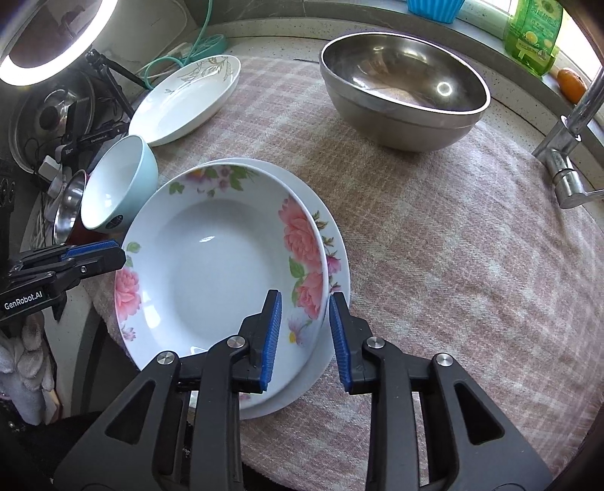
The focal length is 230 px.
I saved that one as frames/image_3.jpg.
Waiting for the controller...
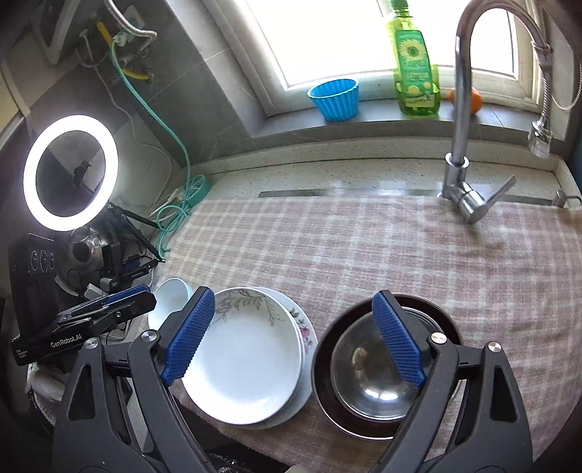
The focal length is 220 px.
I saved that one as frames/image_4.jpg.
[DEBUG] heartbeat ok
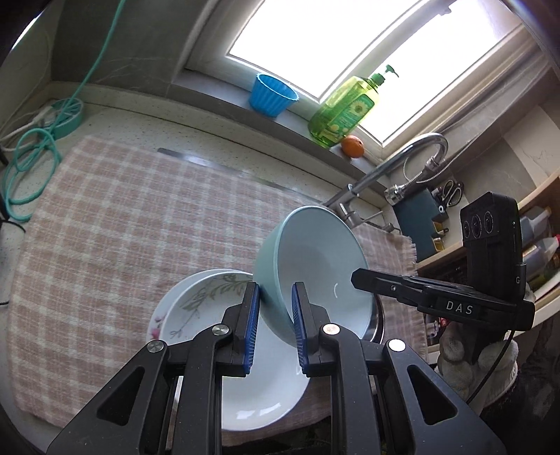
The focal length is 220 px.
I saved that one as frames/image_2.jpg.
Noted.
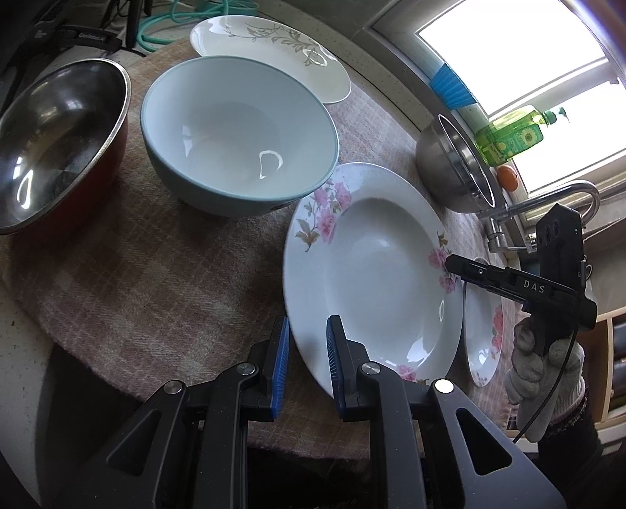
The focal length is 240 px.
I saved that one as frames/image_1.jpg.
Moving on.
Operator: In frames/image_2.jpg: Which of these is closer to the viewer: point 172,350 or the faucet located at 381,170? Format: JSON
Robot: {"answer": "point 172,350"}
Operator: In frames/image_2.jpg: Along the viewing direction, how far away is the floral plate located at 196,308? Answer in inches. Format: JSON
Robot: {"answer_in": 8.3}
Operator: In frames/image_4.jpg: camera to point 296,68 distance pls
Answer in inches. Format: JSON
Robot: {"answer_in": 18.7}
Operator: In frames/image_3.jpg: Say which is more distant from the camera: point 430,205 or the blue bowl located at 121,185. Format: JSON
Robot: {"answer": "blue bowl located at 121,185"}
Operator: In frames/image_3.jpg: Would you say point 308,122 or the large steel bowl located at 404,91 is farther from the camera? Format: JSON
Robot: {"answer": "point 308,122"}
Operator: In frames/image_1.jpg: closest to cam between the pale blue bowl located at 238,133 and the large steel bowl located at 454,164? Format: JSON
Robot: {"answer": "pale blue bowl"}
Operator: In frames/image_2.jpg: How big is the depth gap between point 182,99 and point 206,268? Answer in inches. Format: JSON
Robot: {"answer_in": 3.7}
